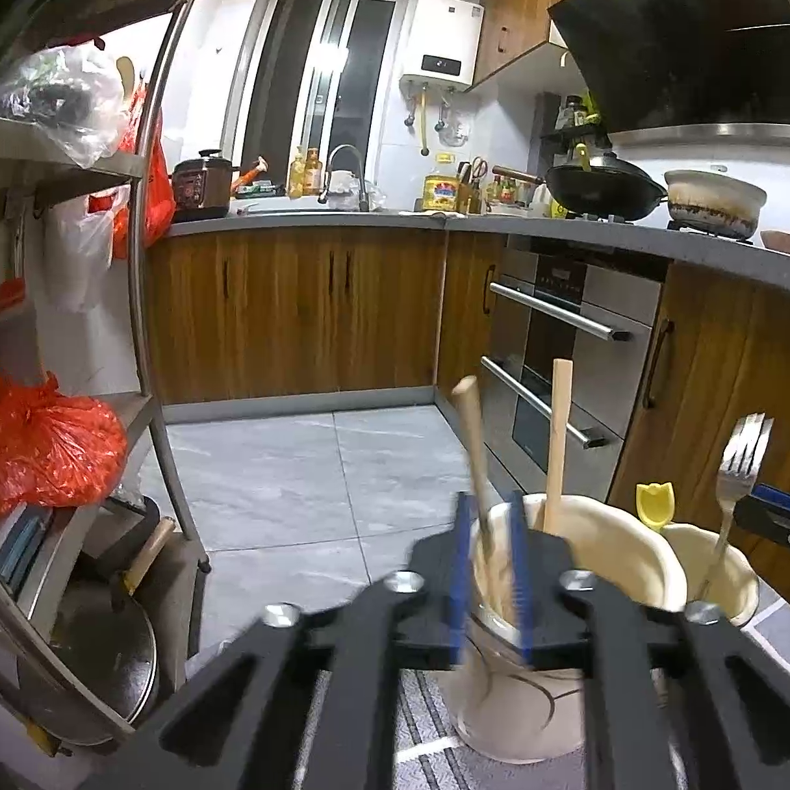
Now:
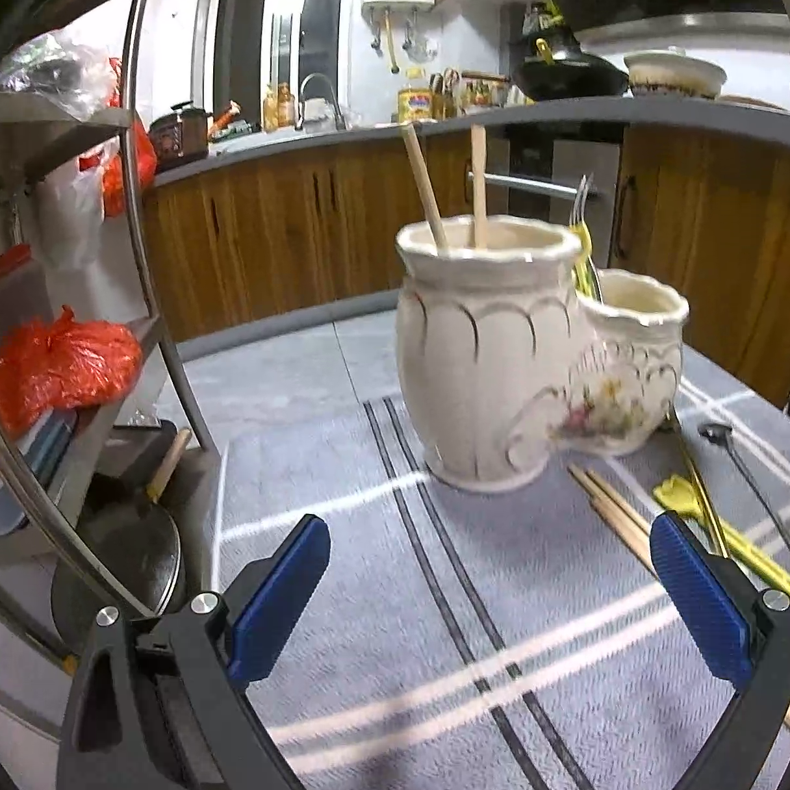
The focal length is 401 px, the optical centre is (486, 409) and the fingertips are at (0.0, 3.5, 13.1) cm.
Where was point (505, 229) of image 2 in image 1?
[583, 515]
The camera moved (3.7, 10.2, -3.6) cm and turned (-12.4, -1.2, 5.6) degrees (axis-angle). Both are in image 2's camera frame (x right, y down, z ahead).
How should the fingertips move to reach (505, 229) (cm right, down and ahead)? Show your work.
In image 1: (583, 515)
Lens distortion: too large to triangulate
Depth by eye ~ 19.8 cm
Right of the camera ~ 1.0 cm
Down from the camera ~ -9.6 cm
Offset = (right, down, depth) - fingertips = (1.0, -9.6, 19.8) - (0.0, 3.5, 13.1) = (1.0, -13.1, 6.7) cm
Between the fingers? no
